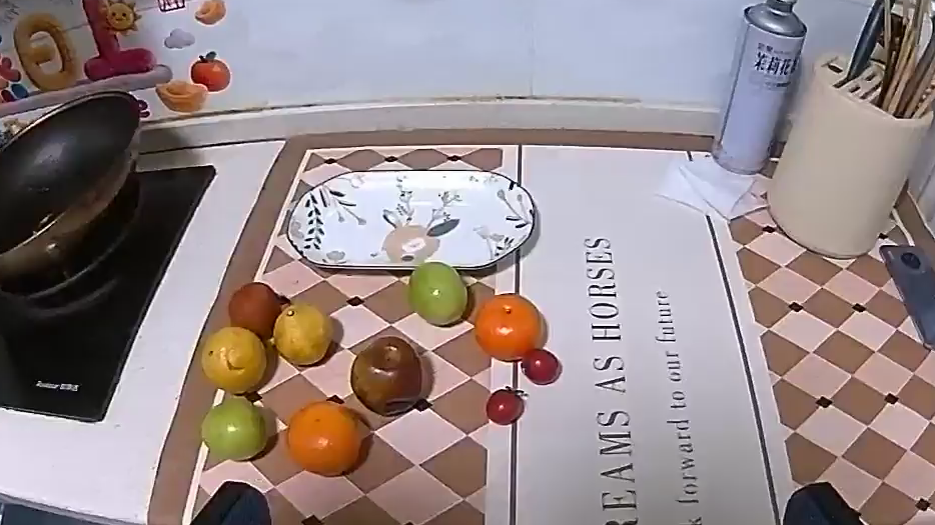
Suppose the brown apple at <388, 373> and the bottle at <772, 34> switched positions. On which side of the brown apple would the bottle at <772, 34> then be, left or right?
left

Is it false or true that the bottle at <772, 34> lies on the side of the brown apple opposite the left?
true

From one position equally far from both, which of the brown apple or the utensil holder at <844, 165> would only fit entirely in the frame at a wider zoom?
the utensil holder

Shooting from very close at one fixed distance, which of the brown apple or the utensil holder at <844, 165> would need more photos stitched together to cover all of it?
the utensil holder

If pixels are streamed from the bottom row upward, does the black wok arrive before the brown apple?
no

